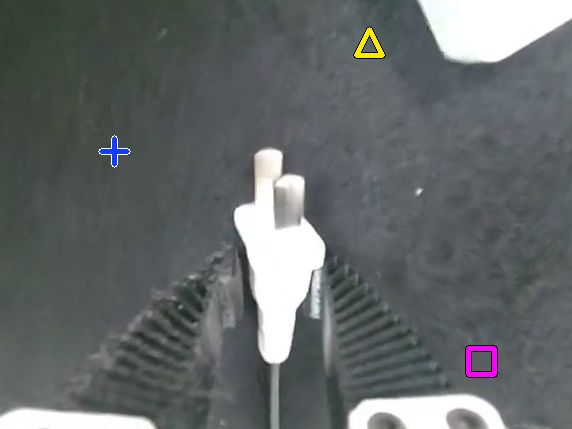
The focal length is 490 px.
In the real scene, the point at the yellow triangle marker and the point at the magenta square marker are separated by 9.3 centimeters, point to point.
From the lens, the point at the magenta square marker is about 13.9 centimeters away.
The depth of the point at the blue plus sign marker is 10.9 centimeters.
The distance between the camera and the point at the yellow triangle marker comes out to 10.6 centimeters.
